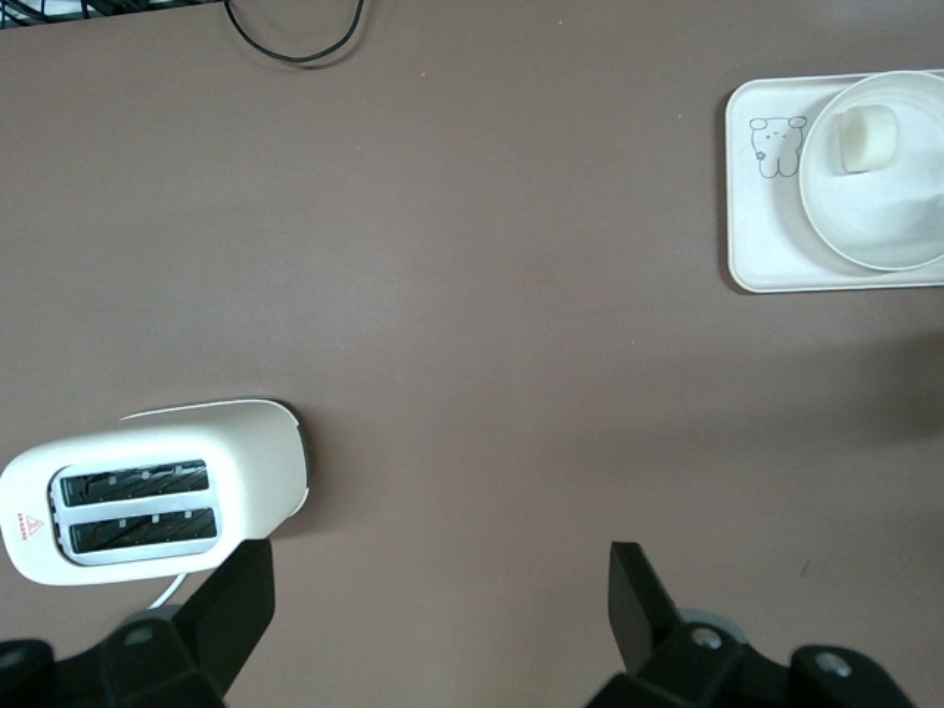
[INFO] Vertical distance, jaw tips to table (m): 0.464
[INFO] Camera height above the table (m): 0.624
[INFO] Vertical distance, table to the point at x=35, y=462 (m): 0.147
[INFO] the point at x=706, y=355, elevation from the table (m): 0.000
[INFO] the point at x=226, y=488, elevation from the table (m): 0.154
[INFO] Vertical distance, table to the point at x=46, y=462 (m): 0.146
